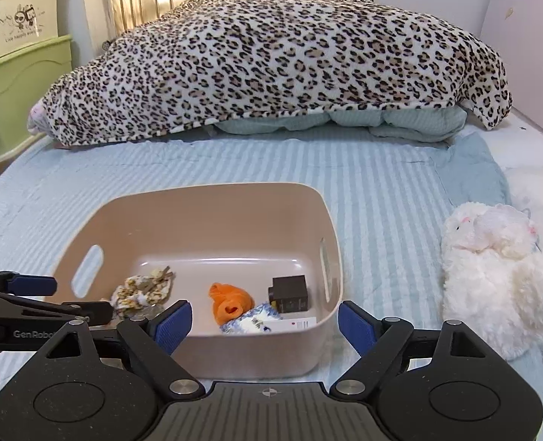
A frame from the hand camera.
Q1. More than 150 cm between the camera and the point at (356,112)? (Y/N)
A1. N

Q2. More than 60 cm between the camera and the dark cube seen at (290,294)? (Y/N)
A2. N

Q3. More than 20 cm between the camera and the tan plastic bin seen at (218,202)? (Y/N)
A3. Y

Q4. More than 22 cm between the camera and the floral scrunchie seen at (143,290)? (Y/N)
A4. Y

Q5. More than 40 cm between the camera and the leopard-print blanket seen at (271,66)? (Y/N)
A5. Y

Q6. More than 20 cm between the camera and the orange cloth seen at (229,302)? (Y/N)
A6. Y

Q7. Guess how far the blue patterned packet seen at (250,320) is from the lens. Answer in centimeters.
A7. The blue patterned packet seen at (250,320) sits about 28.7 cm away.

